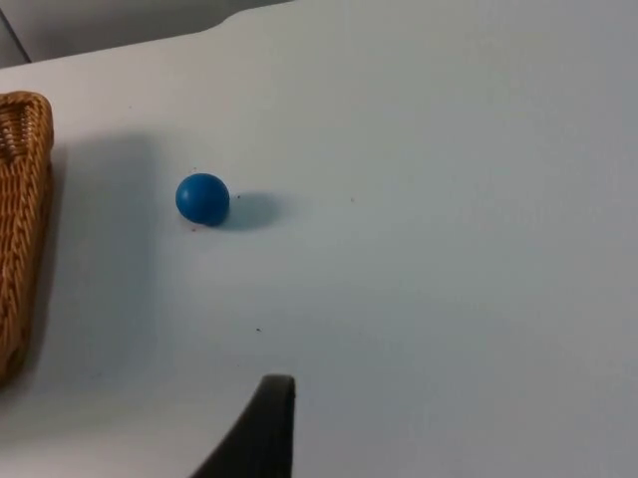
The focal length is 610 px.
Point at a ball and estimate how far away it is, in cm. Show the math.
Pixel: (202, 198)
Edge pixels: (175, 200), (229, 200)
Span in the image = 229 - 175 = 54 px
Real span ≈ 4.3 cm
Depth = focal length * real span / span in the image = 610 * 4.3 / 54 = 48.6 cm
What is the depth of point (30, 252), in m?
0.462
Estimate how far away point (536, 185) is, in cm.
49.2
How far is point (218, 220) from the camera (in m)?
0.504
